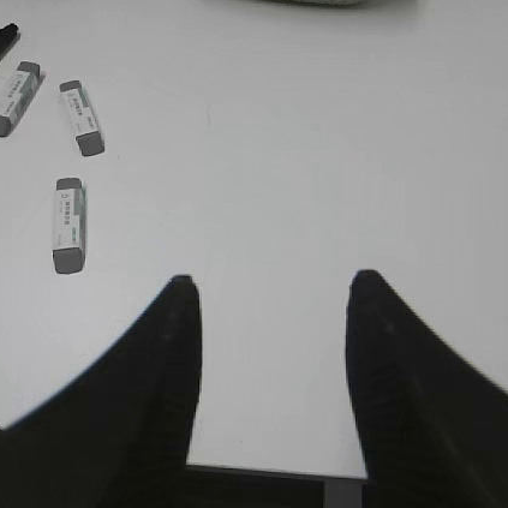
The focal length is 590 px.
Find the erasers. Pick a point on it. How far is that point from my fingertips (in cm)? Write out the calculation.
Where the fingertips would meet: at (277, 321), depth ≈ 12.1 cm
Erasers: at (70, 223), depth ≈ 35.4 cm
Ahead = object depth − fingertip depth = 35.4 − 12.1 = 23.3 cm
Right of the fingertips ≈ -12.6 cm
Down from the fingertips ≈ -1.0 cm
Straight-line distance = √(ahead² + right² + down²) = √(23.3² + (-12.6)² + (-1.0)²) = 26.5 cm
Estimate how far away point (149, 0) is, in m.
0.48
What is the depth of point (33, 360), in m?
0.32
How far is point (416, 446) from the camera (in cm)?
7.4
